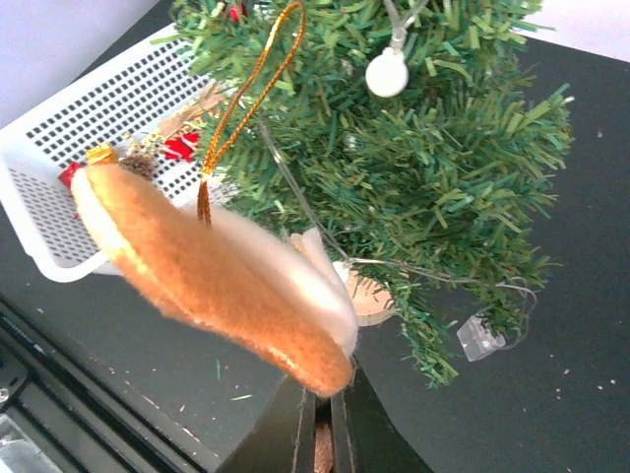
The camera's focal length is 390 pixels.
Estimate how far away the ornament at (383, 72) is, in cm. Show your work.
Physical size ~ 1.5 cm
Edges: (366, 72), (408, 72)
Size in pixels = 408 - 366 = 42 px
Distance from the camera = focal length * physical size / size in pixels = 390 * 1.5 / 42 = 13.9 cm
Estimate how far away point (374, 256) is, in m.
0.23
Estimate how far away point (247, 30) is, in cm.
14.7
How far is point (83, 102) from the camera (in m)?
0.51
